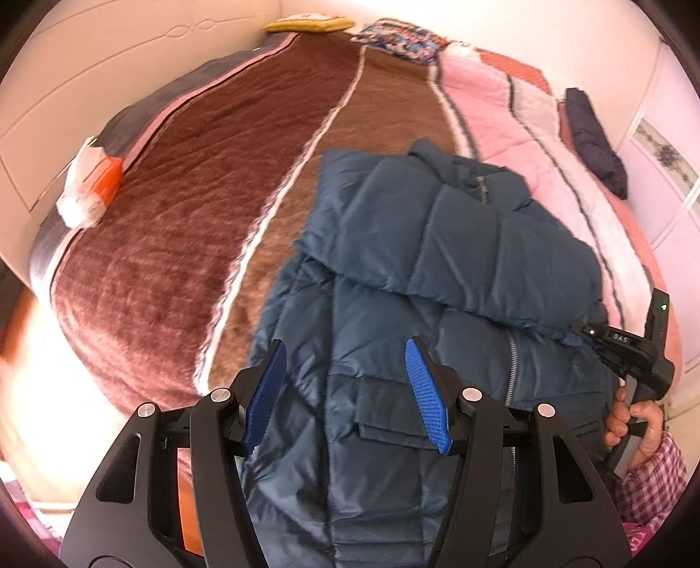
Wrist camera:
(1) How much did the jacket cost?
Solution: Can't tell from the photo.
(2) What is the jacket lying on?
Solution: It is lying on a bed covered with a striped blanket.
(3) depth from camera for the surface at column 395, row 93
Answer in m. Return JSON.
Solution: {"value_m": 0.596}
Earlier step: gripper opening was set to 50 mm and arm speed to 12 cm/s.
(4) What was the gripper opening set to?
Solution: 50 mm
(5) Give the depth of the pink blanket near column 502, row 114 relative to the camera. Answer in m. Return JSON.
Solution: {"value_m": 0.734}
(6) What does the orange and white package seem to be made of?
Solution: Thin plastic
(7) Range to the surface at column 344, row 496, in m? Return JSON.
Solution: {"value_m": 0.127}
